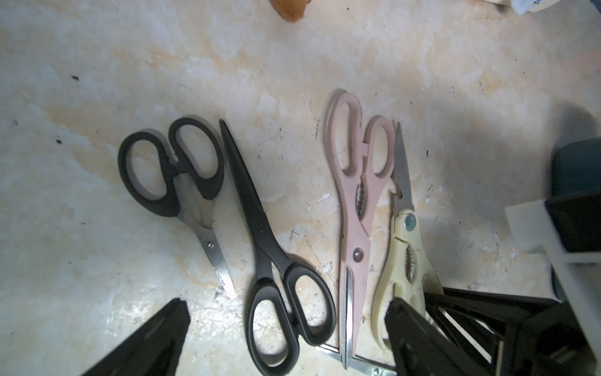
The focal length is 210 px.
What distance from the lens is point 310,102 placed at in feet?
0.566

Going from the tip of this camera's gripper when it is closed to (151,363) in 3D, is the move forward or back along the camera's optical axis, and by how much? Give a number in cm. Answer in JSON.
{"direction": "back", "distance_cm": 2.9}

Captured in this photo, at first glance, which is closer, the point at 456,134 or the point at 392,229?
the point at 392,229

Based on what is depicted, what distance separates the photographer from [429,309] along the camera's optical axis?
0.200m

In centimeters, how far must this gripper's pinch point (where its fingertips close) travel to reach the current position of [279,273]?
6.4

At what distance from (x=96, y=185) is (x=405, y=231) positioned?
0.768 ft

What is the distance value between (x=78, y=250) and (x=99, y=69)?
100mm

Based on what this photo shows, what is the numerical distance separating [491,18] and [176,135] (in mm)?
385

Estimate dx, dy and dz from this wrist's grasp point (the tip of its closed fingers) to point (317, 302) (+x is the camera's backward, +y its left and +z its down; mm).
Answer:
(-76, -21, 37)

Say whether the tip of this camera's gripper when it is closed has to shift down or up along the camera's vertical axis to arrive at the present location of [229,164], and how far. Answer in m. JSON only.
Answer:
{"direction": "up", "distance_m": 0.066}

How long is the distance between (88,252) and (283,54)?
0.178 meters

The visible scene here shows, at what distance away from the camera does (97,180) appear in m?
0.123

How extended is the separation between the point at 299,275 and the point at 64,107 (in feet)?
0.573

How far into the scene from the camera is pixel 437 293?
0.649ft

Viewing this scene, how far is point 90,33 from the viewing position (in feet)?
0.405

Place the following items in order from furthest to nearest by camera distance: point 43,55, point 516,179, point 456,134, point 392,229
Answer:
point 516,179 → point 456,134 → point 392,229 → point 43,55

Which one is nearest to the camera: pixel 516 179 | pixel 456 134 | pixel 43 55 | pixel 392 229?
pixel 43 55

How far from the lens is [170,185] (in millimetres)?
132

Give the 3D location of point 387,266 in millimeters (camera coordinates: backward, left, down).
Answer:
(-195, -88, 68)

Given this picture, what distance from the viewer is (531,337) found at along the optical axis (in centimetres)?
12.9

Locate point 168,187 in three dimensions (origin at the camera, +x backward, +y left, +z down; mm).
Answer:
(-131, 77, -1)

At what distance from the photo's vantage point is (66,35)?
12.0 cm

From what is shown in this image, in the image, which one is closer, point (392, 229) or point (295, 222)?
point (295, 222)

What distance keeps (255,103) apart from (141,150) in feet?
0.264

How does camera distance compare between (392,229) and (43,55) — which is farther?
(392,229)

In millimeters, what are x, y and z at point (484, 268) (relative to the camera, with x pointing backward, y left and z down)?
(-245, -225, 87)

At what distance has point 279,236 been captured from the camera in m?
0.161
